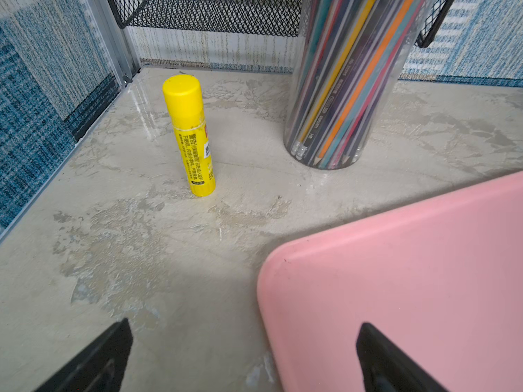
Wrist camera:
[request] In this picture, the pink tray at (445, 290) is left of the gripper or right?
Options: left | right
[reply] right
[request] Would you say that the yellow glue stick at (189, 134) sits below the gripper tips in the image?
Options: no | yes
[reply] no
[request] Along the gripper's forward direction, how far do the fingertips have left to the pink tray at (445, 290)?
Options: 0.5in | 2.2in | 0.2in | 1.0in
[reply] 2.2in
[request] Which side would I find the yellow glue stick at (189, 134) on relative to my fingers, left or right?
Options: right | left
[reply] left
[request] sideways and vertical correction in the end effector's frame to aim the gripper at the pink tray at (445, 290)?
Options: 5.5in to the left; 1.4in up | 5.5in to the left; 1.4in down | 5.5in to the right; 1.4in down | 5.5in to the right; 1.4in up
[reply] 5.5in to the right; 1.4in down
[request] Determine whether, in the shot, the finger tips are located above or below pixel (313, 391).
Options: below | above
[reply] above
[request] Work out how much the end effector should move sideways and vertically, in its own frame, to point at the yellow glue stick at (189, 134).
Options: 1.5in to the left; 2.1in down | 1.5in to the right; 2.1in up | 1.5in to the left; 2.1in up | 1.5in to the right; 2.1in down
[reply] 1.5in to the left; 2.1in up
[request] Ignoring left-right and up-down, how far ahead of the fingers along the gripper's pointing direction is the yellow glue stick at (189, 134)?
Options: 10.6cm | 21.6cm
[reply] 10.6cm
